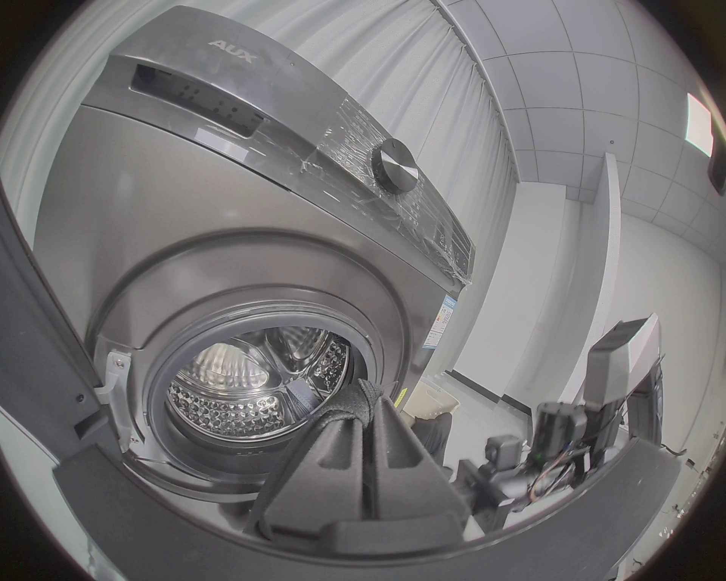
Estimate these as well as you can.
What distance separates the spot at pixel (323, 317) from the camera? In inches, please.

Maybe 8.2 inches.

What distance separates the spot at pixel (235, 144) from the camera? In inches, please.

Maybe 4.2 inches.

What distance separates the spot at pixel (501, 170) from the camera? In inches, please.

Maybe 67.3 inches.

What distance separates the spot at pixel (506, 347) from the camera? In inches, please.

Maybe 75.1 inches.

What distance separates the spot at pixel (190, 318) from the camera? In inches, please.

Maybe 5.2 inches.

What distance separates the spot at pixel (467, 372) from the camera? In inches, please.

Maybe 83.1 inches.

